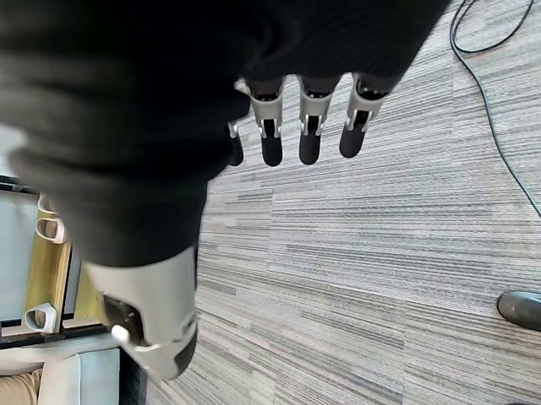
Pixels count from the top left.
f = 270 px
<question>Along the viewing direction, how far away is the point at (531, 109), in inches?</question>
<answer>18.7</answer>
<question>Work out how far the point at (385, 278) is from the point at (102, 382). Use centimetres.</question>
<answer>128.2</answer>
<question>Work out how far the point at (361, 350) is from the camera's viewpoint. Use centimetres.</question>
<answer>63.8</answer>
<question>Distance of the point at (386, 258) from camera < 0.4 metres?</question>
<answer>no</answer>
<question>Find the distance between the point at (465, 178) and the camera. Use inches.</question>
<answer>21.1</answer>
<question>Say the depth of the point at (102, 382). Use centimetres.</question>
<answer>117.6</answer>
